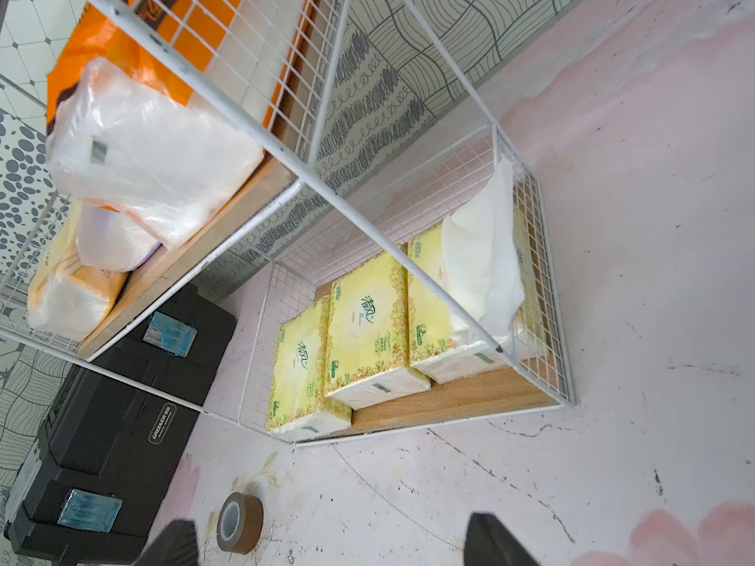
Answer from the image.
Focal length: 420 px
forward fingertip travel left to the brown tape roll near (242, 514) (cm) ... 25.6
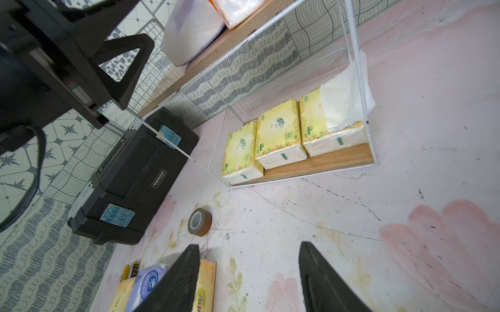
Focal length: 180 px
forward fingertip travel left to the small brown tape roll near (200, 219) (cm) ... 23.8
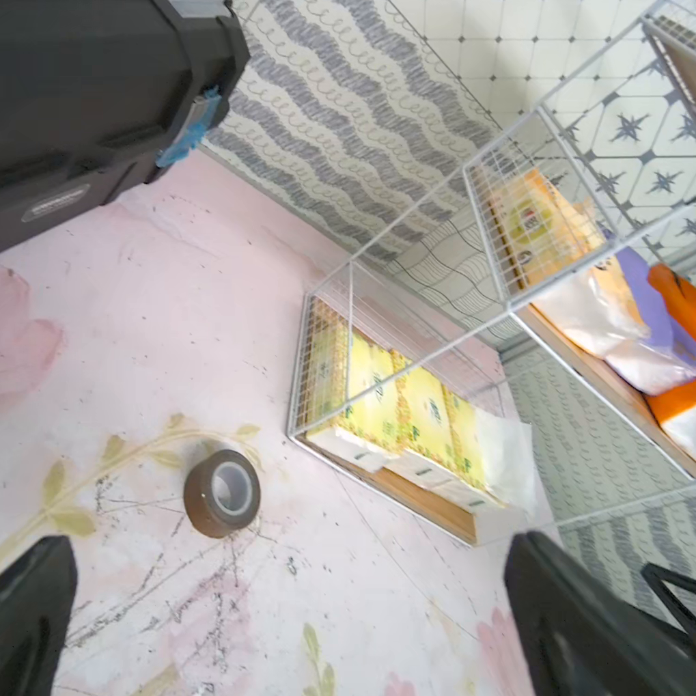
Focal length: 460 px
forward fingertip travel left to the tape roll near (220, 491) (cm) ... 19.1
